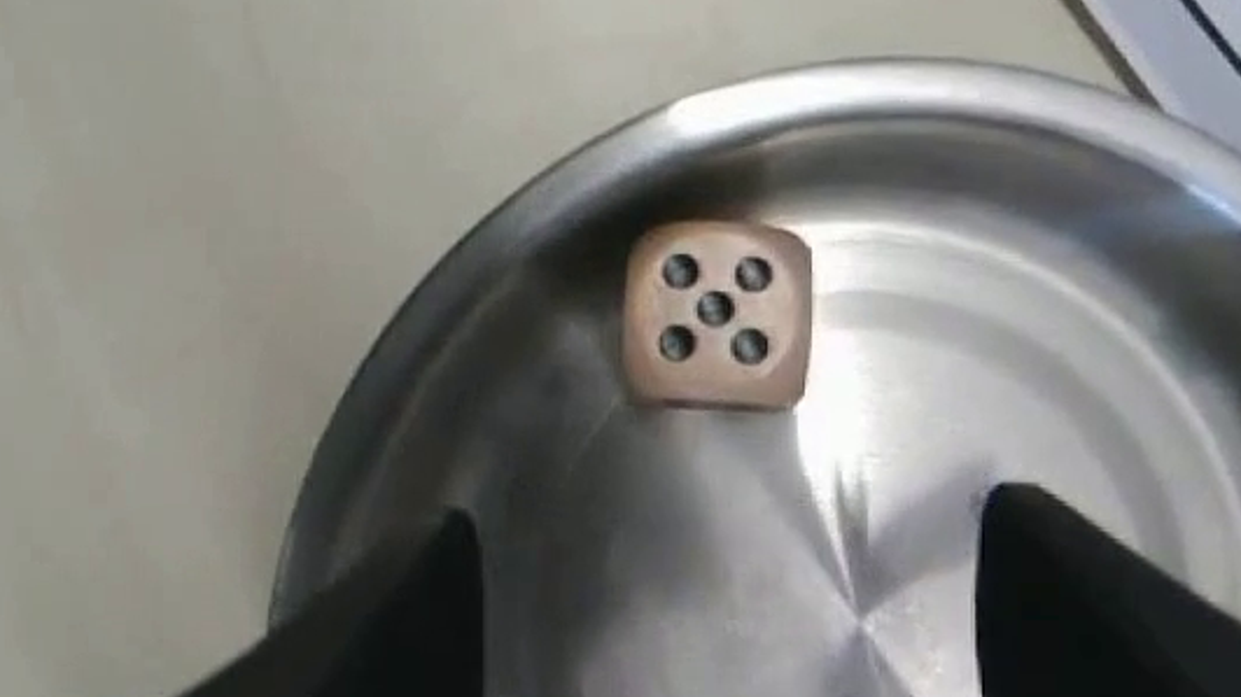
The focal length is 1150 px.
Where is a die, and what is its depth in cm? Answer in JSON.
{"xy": [714, 290], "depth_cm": 18.2}
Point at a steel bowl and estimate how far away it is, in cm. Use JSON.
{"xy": [1076, 301], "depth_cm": 20.8}
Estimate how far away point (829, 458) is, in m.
0.209
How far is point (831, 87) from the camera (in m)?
0.169
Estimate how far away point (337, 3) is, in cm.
21.3
